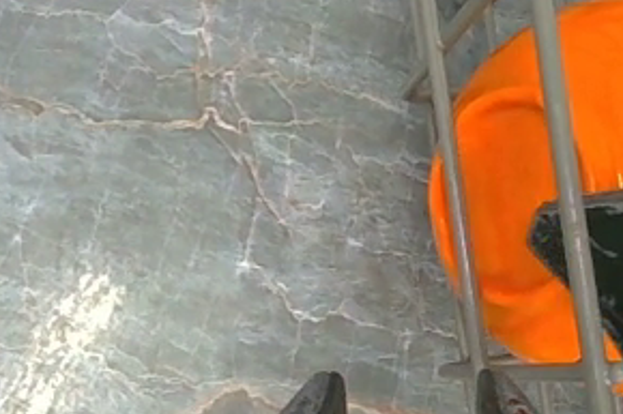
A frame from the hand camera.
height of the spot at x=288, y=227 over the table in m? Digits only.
0.000

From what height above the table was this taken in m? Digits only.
0.323

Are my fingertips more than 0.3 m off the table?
No.

